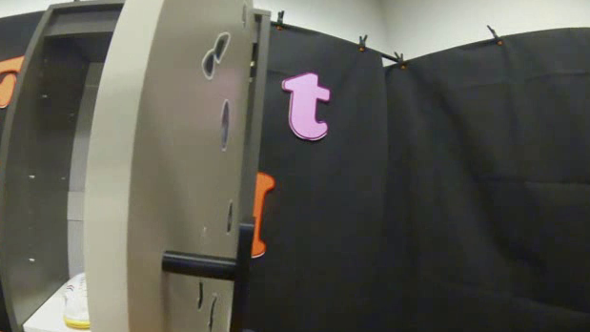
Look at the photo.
Which object lies further away from the lens, the point at column 260, row 185 or the white shelf near column 49, row 324? -> point at column 260, row 185
Can you estimate how far the point at column 414, row 191 is from the white shelf near column 49, row 324? Report lengths in centimeters. A rough figure will do. Number only. -> 119
How do the point at column 379, row 100 and the grey shoe cabinet near column 36, row 185 compare, which is closer to the camera? -> grey shoe cabinet near column 36, row 185
What distance separates the point at column 341, row 69 from the camera? Report lengths in centimeters. A rough figure will do. Number only. -> 121
